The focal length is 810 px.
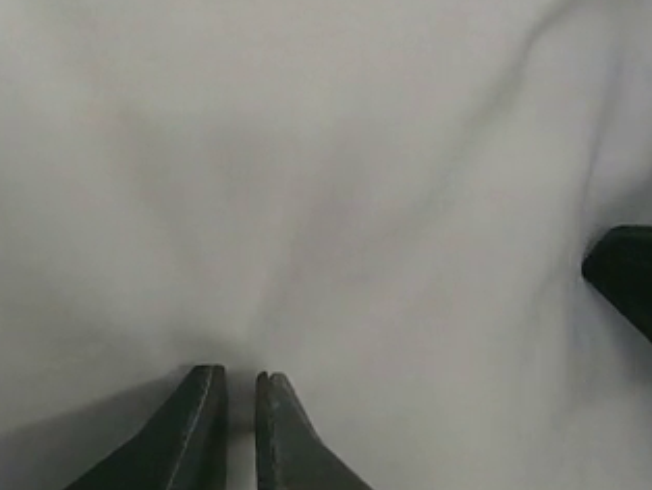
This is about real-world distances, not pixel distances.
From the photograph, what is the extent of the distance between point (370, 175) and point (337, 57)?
0.96 inches

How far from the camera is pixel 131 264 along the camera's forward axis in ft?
0.457

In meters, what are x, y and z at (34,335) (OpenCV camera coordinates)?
(-0.048, 0.015, 0.131)

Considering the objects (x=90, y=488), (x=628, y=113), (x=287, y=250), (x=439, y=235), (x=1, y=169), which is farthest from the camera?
(x=628, y=113)

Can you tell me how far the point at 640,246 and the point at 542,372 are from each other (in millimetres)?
38

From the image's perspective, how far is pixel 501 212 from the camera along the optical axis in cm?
18.7

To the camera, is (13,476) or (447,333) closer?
(13,476)

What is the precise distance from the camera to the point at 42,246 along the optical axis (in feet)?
0.425

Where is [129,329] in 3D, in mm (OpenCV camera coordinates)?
(-34, 15, 140)

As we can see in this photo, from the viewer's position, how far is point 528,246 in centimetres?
19.2

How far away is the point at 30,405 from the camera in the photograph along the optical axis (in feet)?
0.433

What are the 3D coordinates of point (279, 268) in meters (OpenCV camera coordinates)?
(-0.009, 0.005, 0.156)

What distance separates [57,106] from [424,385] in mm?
97

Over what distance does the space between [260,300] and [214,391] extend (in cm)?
2.4

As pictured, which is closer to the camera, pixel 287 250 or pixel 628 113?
pixel 287 250

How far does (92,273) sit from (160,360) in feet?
0.069

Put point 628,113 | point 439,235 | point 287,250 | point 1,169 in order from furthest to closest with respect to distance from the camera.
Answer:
point 628,113, point 439,235, point 287,250, point 1,169

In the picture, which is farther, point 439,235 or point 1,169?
point 439,235

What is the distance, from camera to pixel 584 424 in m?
0.208

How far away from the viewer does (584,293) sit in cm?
20.6

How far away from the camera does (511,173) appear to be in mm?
187

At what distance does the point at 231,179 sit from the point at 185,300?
0.024 metres

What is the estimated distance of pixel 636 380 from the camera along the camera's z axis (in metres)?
0.215
